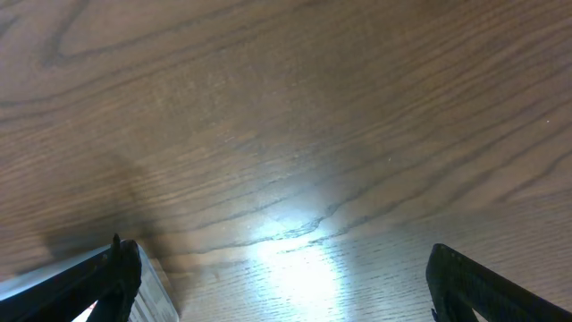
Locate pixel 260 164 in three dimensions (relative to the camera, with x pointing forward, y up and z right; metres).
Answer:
(0.255, -0.004, -0.020)

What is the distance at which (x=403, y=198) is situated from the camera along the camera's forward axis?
0.24 metres

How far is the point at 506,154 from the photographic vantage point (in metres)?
0.22

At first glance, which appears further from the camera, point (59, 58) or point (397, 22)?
point (59, 58)

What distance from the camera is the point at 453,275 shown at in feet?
0.27

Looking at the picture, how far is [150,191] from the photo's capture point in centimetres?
27.8

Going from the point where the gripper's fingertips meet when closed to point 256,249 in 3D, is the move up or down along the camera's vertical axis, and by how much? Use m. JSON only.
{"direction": "down", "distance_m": 0.050}

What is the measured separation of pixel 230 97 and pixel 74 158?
17.3cm

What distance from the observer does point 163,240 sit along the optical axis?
0.951 feet

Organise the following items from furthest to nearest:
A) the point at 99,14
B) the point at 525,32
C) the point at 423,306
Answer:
the point at 423,306, the point at 99,14, the point at 525,32

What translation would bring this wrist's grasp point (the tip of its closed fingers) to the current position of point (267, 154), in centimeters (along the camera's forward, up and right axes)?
(15.7, 4.0, -1.3)

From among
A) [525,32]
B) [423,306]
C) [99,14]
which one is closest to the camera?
[525,32]

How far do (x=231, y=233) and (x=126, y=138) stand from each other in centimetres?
13.2

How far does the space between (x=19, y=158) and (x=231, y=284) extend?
0.25m

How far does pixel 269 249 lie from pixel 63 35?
26.6cm

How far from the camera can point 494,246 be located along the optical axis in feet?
0.79

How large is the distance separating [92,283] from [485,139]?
25.8 centimetres

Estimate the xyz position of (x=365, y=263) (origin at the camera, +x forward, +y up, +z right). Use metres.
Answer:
(0.263, -0.094, 0.075)

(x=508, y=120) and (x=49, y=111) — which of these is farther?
(x=49, y=111)

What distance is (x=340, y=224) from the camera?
0.843 feet

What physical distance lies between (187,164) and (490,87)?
0.25 metres

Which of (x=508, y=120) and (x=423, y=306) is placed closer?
(x=508, y=120)

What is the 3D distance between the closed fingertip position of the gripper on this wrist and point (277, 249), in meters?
0.18

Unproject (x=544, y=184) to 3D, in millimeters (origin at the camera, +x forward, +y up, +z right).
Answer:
(224, -19, 204)

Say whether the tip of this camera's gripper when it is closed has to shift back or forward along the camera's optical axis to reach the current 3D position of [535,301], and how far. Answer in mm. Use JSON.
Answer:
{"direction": "back", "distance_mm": 34}

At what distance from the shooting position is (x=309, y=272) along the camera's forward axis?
0.897ft

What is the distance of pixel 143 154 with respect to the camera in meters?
0.27
